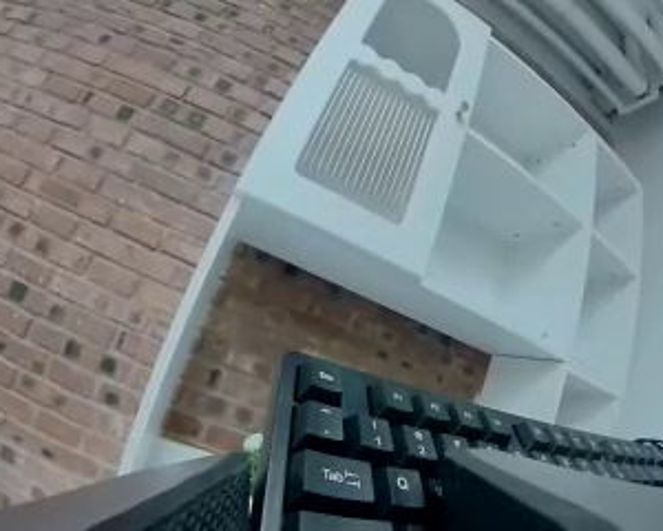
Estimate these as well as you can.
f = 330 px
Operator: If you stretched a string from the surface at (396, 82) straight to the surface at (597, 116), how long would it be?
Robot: 134.8 centimetres
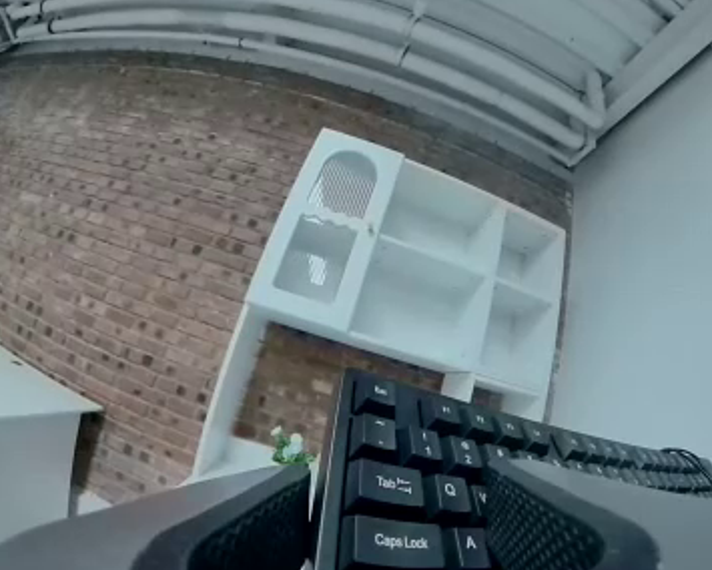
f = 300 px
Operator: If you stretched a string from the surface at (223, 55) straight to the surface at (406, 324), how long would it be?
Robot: 171.2 centimetres
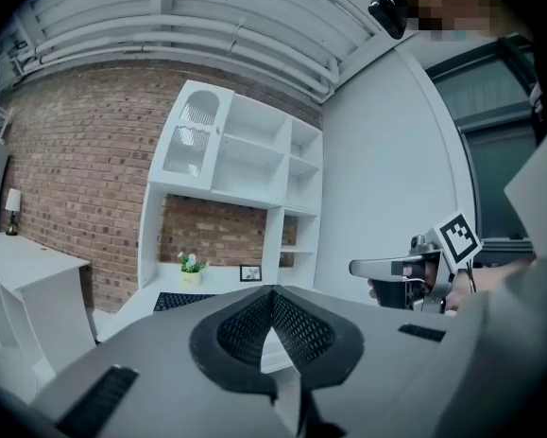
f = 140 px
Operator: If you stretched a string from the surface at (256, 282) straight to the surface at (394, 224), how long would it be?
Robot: 94.9 centimetres
